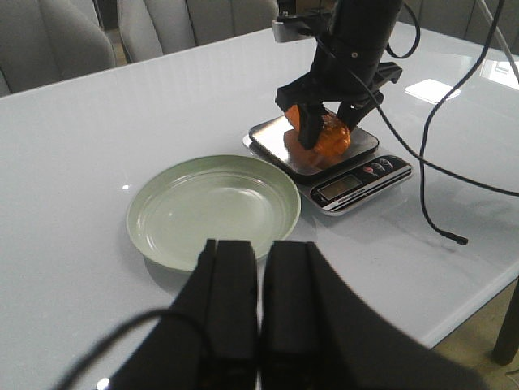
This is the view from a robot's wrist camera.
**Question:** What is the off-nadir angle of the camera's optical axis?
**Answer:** Around 50°.

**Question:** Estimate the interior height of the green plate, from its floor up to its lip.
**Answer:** Around 2.1 cm.

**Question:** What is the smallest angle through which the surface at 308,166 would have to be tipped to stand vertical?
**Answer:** Around 89°.

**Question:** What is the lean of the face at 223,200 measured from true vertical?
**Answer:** Around 89°.

